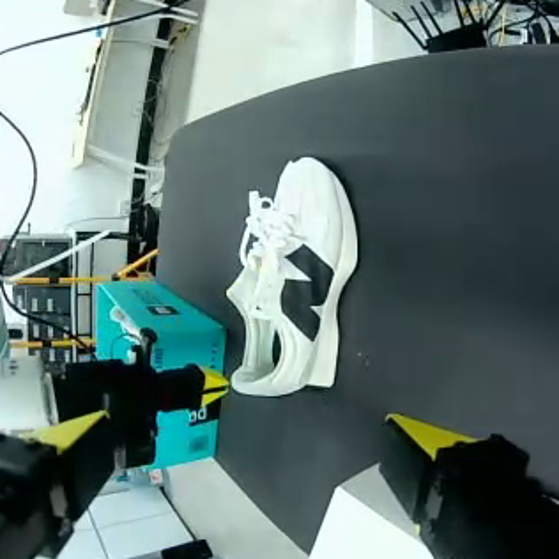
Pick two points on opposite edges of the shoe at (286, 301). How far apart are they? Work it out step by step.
Physical span ≈ 28.0 cm
Endpoints: (269, 395), (314, 160)
Span in pixels = √((314 − 269)² + (395 − 160)²) = 239 px
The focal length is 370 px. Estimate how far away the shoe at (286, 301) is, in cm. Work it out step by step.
Depth = focal length × physical span ÷ span in pixels = 370 × 28.0 ÷ 239 = 43.3 cm
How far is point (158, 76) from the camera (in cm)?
318.0
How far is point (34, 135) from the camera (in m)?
2.673
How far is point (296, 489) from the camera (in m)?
0.511
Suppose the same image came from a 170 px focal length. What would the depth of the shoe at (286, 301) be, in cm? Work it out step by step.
Depth = focal length × physical span ÷ span in pixels = 170 × 28.0 ÷ 239 = 19.9 cm
